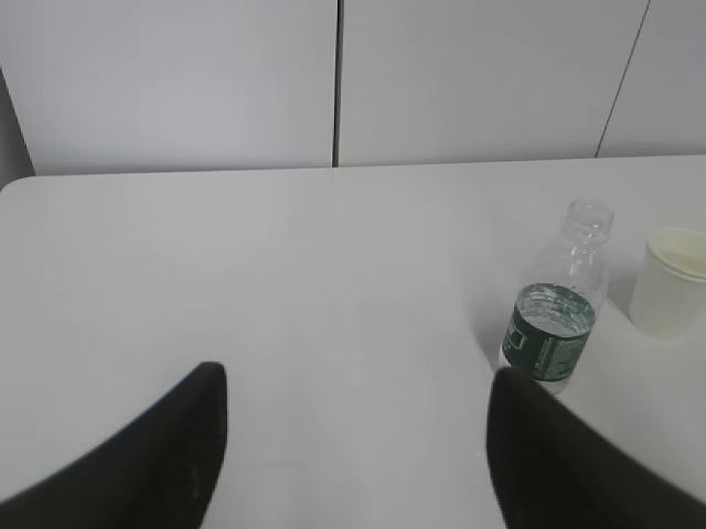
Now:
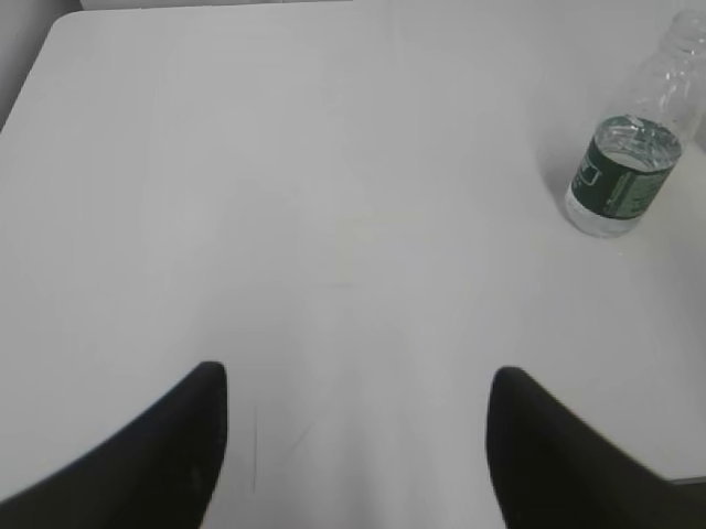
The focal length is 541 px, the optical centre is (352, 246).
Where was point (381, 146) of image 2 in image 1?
[321, 306]
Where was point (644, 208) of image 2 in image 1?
[570, 371]
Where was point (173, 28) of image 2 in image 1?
[123, 193]
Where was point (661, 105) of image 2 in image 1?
[571, 275]
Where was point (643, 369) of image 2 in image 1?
out of view
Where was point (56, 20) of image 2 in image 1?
[8, 184]
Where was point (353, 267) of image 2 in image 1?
[291, 436]
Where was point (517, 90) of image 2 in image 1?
[448, 253]
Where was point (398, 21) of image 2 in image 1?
[338, 190]
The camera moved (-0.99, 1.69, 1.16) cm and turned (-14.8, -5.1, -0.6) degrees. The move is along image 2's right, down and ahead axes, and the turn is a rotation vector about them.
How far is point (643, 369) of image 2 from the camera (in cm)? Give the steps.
In image 1: out of view, so can't triangulate
Depth ~ 36.1 cm
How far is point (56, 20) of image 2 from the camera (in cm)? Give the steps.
In image 1: (8, 184)
Lens distortion: small
Corrected for the turn = (8, 184) rotated by (14.8, 5.1, 0.6) degrees = (54, 38)
Disparity in y = 38 - 20 = 18 px
Pixels from centre = 38 - 246 = -208 px
Depth = (focal length * move down - pixels from centre * move ahead) / disparity = (541 * 1.69 - (-208) * 1.16) / 18 = (914.29 - (-241.28)) / 18 = 1155.57 / 18 = 64.2 cm
